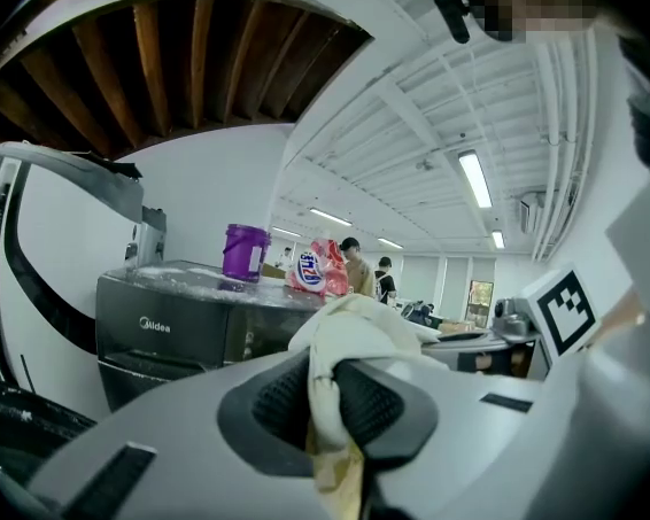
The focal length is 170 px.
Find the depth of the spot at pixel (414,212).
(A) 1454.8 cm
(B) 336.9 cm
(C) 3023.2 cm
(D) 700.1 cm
B

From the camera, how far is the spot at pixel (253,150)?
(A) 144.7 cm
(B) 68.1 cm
A

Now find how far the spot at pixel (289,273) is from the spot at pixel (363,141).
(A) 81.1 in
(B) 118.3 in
A

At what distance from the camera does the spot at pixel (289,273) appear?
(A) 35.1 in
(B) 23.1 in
B

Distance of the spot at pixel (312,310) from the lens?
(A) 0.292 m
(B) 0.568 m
A

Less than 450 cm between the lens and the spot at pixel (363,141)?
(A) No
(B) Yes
B

